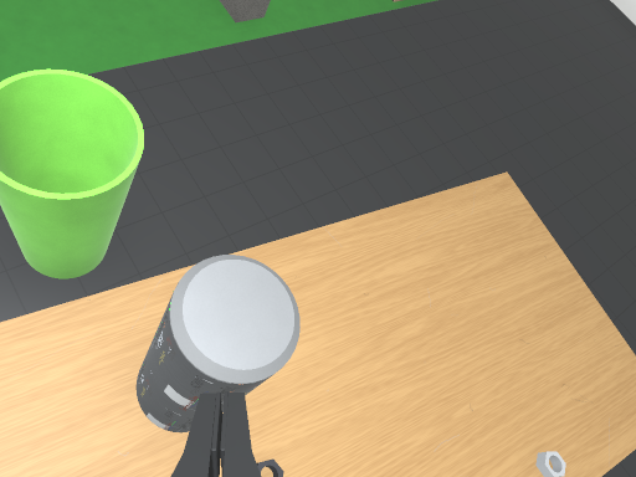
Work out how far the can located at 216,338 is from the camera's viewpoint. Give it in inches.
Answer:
The camera is separated from the can located at 216,338 by 7.4 inches.
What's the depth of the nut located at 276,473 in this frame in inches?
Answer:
The z-distance from the camera to the nut located at 276,473 is 11.7 inches.
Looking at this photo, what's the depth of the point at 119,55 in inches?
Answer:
The point at 119,55 is at a depth of 62.2 inches.
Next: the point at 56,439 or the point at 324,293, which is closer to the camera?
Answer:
Of the point at 56,439 and the point at 324,293, the camera is closer to the point at 56,439.
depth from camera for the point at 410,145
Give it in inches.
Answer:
The point at 410,145 has a depth from the camera of 19.3 inches.
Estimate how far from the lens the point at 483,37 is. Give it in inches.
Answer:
The range from the camera to the point at 483,37 is 24.8 inches.
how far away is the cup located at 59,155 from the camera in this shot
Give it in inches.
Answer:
Looking through the camera, the cup located at 59,155 is about 11.1 inches away.
